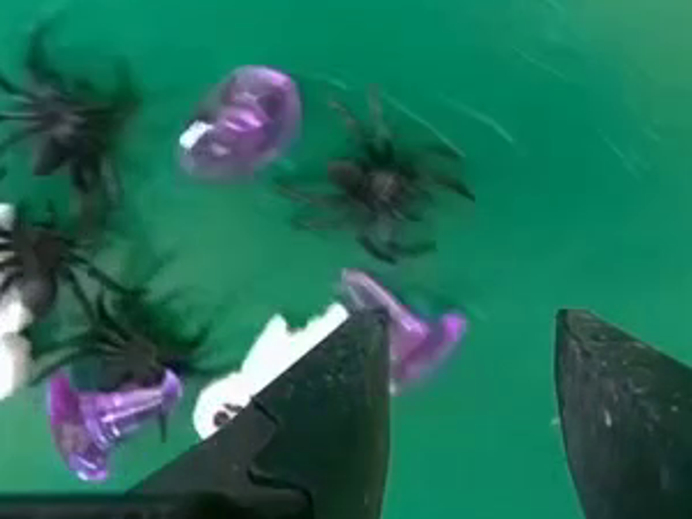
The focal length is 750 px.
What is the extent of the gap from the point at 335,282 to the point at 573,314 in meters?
0.05

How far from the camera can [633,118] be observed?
0.13 m

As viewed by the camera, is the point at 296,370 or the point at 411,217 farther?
the point at 411,217

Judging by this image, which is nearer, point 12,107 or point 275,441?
point 275,441

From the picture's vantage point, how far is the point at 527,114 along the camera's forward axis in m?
0.13

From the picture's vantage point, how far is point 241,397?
0.14 metres

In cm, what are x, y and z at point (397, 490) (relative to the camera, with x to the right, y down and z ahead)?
(1.1, 4.9, 16.1)

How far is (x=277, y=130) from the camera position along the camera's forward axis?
0.13m

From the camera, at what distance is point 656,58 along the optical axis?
12.7 cm

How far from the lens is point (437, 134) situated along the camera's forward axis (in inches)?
5.23

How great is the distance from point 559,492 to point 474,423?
0.086 ft

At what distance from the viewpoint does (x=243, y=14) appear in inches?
4.97

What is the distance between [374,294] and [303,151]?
0.03 m

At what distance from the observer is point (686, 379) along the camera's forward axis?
0.08 m

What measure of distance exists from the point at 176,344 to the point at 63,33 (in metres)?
0.06

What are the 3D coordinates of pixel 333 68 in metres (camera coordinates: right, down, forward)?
(-0.002, -0.033, 0.129)

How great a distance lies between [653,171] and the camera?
134 mm

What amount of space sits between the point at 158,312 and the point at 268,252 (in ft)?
0.08

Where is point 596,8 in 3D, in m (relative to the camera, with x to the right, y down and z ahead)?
(0.044, -0.044, 0.124)

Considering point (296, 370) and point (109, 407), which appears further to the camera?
point (109, 407)

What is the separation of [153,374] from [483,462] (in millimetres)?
70
